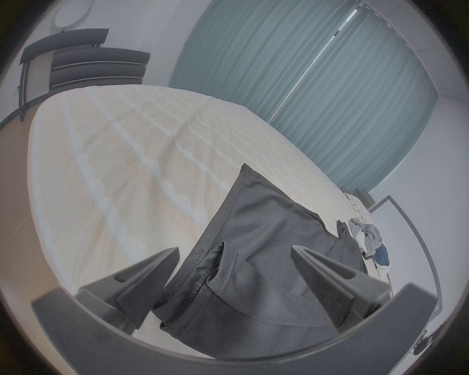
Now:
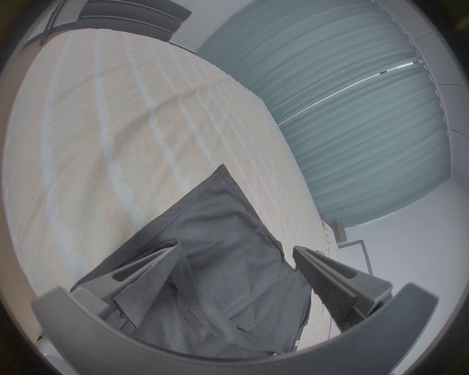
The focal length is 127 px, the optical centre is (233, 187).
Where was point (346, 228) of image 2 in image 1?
[369, 192]
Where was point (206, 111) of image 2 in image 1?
[210, 128]
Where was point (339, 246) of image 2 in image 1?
[370, 210]
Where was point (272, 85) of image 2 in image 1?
[248, 90]
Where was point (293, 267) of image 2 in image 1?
[336, 236]
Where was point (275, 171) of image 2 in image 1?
[285, 160]
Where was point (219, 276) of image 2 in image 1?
[282, 251]
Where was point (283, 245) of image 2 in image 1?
[321, 217]
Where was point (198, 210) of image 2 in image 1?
[243, 201]
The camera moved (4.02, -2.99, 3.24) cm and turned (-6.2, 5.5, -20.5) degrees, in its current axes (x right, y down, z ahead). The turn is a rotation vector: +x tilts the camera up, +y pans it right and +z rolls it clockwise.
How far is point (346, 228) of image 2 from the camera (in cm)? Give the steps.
Same point in image 1: (369, 192)
Lens distortion: too large to triangulate
Depth by eye ≈ 144.2 cm
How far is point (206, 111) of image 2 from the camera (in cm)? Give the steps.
Same point in image 1: (210, 128)
Lens distortion: too large to triangulate
Depth by eye ≈ 27.2 cm
